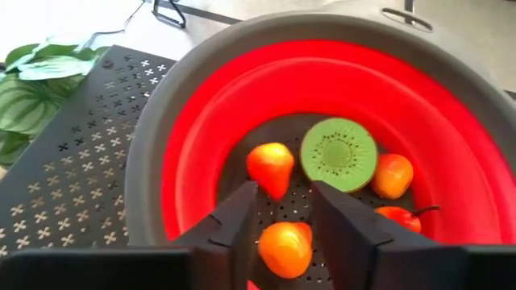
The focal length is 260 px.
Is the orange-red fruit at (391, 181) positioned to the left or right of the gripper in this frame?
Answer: Right!
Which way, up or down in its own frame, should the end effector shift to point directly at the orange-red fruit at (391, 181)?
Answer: Move the gripper down.
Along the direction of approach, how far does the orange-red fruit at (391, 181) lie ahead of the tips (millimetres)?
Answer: Around 48 mm to go.
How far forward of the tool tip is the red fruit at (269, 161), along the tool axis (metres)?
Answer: Roughly 0.046 m.
